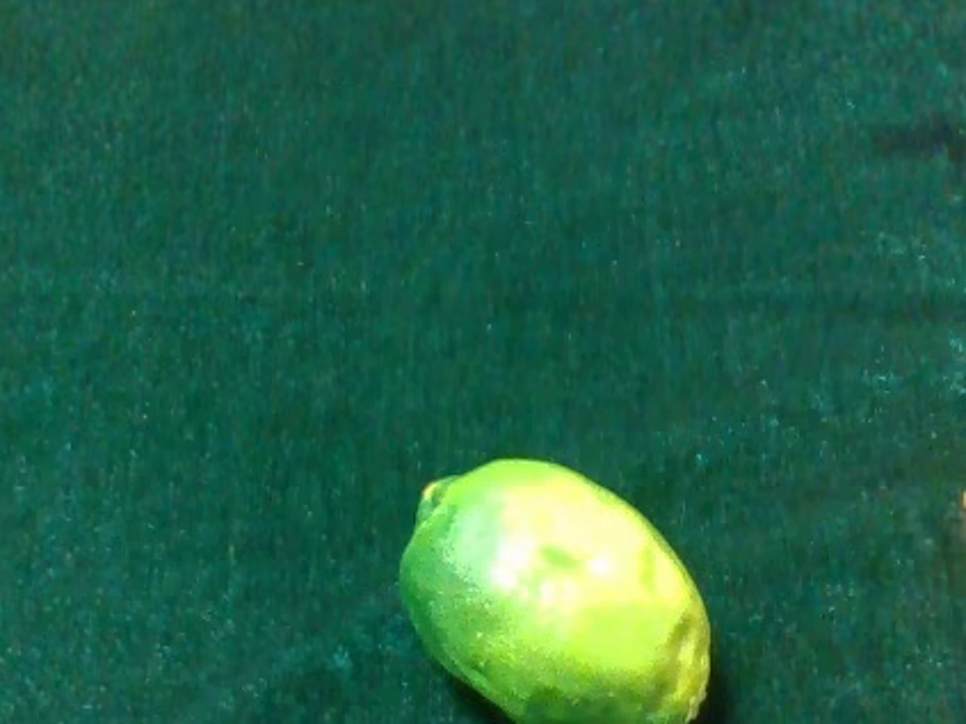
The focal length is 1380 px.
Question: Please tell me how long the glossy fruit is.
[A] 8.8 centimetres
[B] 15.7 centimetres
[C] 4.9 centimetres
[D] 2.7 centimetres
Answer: [A]

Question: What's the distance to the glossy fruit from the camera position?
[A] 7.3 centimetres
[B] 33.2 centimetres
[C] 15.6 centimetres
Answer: [B]

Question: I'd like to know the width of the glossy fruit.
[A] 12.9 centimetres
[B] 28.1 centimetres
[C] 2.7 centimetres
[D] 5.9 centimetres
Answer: [D]

